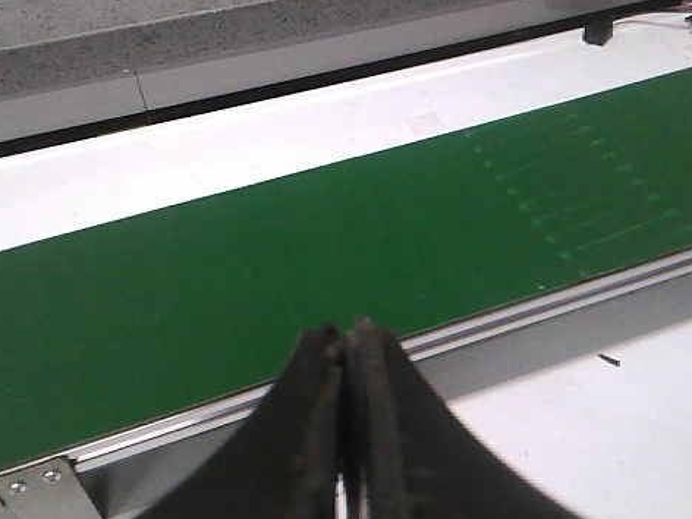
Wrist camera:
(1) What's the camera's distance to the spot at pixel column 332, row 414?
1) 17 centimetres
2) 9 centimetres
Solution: 2) 9 centimetres
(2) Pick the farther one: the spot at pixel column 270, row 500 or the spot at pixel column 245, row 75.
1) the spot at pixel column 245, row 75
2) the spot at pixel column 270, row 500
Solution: 1) the spot at pixel column 245, row 75
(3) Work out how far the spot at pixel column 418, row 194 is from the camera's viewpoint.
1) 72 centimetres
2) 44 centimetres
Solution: 2) 44 centimetres
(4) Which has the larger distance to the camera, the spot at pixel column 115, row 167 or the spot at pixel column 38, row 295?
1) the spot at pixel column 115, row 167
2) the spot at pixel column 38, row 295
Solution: 1) the spot at pixel column 115, row 167
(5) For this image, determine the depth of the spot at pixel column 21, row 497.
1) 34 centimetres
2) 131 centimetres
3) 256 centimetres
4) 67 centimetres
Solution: 1) 34 centimetres
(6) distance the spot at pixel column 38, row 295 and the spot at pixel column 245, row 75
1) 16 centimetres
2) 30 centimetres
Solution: 2) 30 centimetres
